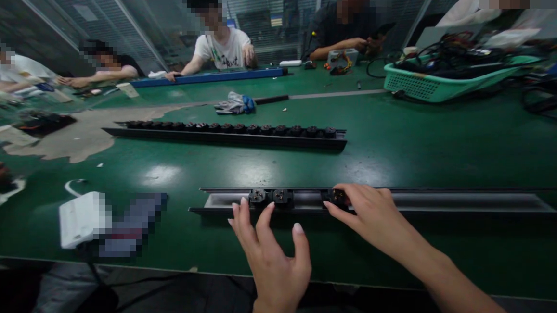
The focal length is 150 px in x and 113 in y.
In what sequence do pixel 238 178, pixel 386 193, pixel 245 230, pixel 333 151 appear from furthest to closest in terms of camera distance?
pixel 333 151, pixel 238 178, pixel 386 193, pixel 245 230

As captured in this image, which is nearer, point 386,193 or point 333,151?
point 386,193

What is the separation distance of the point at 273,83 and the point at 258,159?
0.785 meters

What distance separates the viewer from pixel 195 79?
104.4 cm

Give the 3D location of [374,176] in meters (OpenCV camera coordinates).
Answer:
(0.217, 0.062, 0.334)

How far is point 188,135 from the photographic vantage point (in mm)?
488

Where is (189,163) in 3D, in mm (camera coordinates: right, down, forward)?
(-251, 30, 424)

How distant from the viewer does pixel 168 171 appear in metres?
0.405

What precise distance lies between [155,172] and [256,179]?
0.289 m

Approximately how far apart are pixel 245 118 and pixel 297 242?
1.869ft

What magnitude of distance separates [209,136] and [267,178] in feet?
0.863

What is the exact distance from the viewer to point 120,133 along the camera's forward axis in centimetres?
56.8

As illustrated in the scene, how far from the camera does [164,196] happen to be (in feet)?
1.094

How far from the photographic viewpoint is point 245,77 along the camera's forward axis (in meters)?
0.998

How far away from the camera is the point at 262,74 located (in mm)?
1001

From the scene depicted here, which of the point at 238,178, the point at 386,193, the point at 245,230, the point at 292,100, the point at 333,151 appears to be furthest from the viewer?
the point at 292,100

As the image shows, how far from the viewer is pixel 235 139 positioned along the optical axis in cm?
45.2

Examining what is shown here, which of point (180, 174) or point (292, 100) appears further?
point (292, 100)

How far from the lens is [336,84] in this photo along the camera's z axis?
81.1 cm

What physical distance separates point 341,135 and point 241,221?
0.385m

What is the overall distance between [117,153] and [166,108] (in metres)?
0.432

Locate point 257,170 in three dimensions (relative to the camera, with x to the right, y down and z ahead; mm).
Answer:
(-53, 48, 384)
